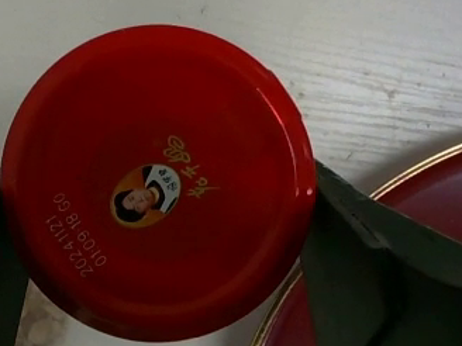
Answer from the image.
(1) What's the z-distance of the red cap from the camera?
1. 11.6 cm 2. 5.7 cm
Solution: 1.
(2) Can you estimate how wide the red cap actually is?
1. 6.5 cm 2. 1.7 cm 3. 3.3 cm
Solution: 1.
